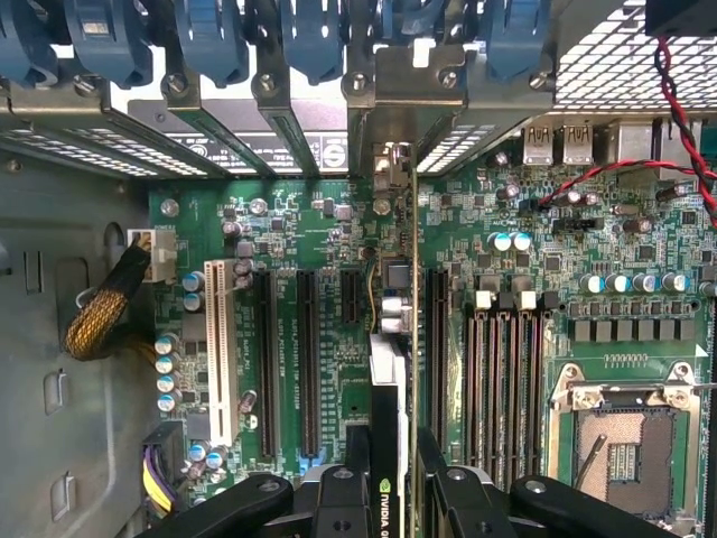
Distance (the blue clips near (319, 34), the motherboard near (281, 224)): 13.0 cm.
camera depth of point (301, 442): 21.7 cm.
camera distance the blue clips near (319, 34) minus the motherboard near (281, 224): -12.5 cm.
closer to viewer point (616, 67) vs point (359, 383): Point (616, 67).
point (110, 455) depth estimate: 18.6 cm.
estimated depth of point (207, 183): 20.8 cm.
